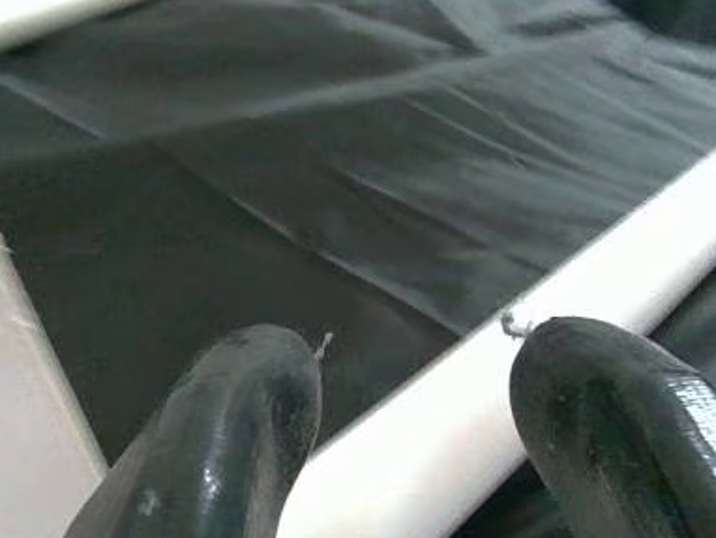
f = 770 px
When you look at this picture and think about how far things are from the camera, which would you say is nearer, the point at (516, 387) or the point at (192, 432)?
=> the point at (192, 432)
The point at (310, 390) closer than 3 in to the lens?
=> no
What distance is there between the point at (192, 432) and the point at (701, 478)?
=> around 1.7 in
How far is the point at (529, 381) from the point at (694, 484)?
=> around 1.4 in
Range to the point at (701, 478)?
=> around 2.4 in
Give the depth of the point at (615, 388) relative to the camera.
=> around 2.9 in
